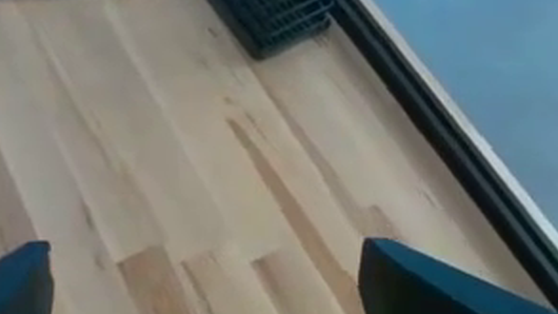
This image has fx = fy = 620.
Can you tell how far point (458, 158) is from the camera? 0.533 m
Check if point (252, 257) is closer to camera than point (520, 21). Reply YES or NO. YES
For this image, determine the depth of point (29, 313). 0.086 m
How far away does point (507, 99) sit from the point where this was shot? 1.671 m
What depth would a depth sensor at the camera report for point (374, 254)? 0.108 m
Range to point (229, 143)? 0.513 m
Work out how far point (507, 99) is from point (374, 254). 1.661 m
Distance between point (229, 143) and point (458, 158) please 0.184 m
